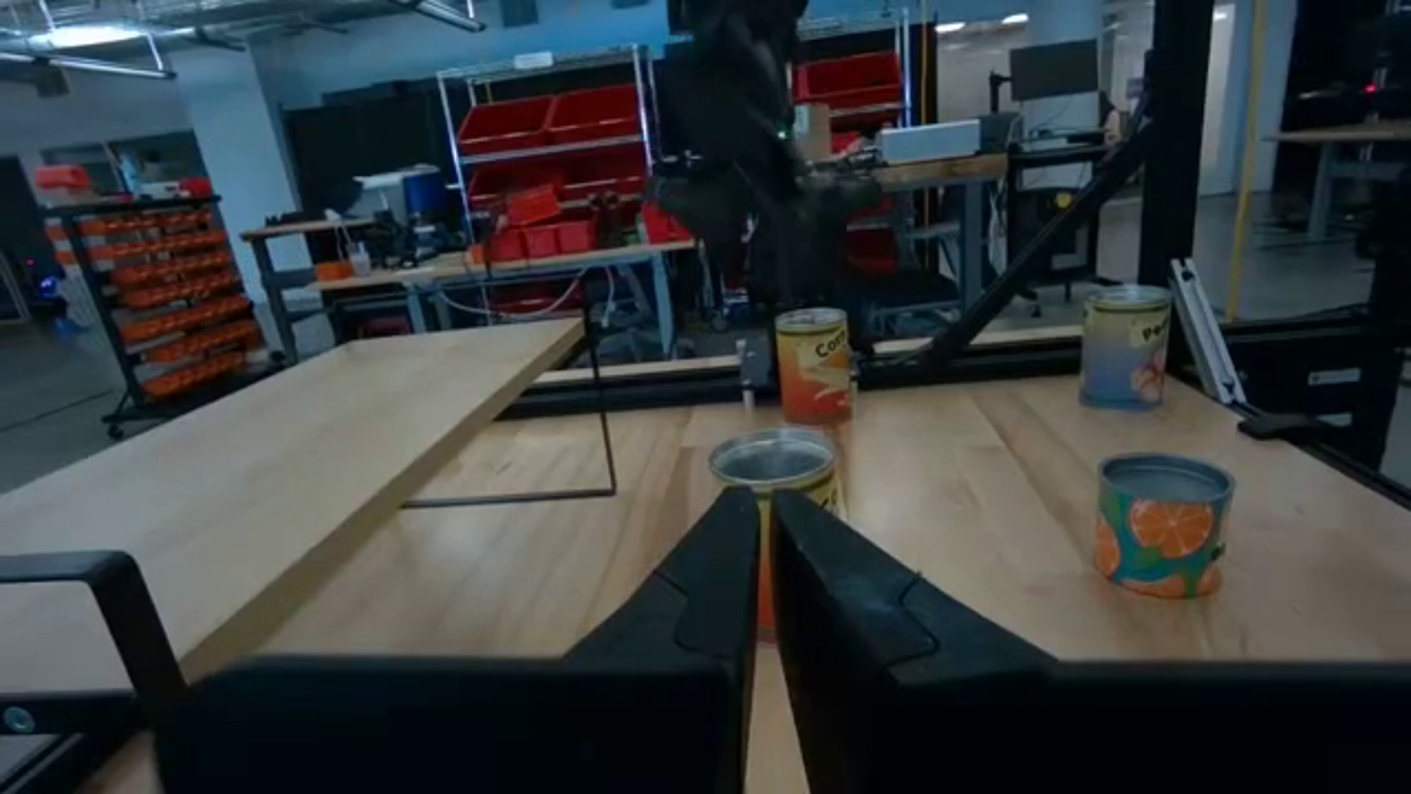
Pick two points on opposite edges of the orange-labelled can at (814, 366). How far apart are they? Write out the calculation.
True span ≈ 6.3 cm
Opposite edges: (781, 366), (849, 366)
Apparent span = 849 − 781 = 68 px
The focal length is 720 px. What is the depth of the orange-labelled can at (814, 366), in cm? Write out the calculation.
Distance from the camera = focal length × true span ÷ apparent span = 720 × 6.3 ÷ 68 = 66.7 cm
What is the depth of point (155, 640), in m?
0.164
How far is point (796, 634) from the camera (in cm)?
9.0
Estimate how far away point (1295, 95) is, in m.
4.656
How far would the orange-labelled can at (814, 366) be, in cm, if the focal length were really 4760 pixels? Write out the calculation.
Distance from the camera = focal length × true span ÷ apparent span = 4760 × 6.3 ÷ 68 = 441.0 cm
